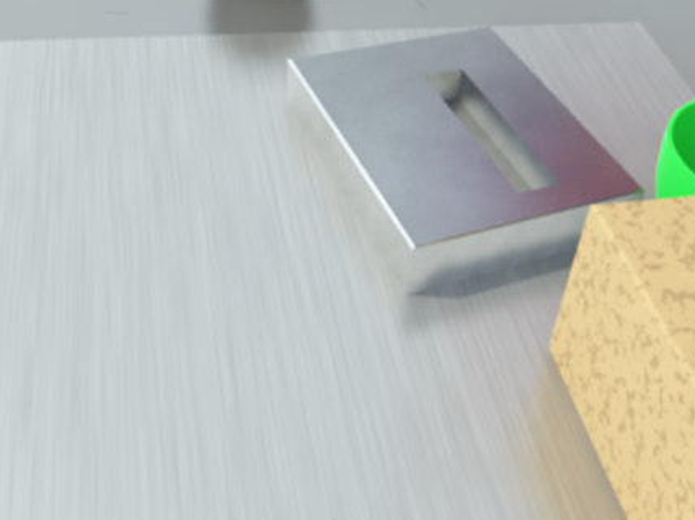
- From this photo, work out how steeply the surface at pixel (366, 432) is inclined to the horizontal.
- Roughly 0 degrees
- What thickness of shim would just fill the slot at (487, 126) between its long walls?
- Roughly 14 mm
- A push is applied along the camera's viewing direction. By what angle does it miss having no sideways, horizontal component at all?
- Roughly 46 degrees
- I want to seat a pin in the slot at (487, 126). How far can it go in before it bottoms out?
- Roughly 11 mm
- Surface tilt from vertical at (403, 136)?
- Roughly 90 degrees
